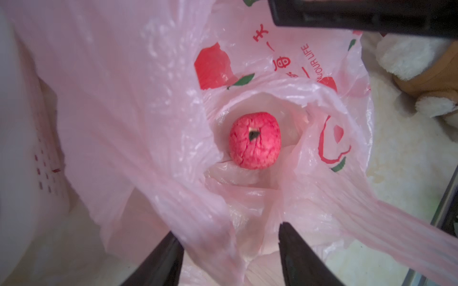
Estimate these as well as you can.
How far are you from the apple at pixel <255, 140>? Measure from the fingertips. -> Approximately 93 mm.
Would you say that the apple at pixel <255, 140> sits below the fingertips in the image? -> No.
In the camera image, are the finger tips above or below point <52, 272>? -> Above.
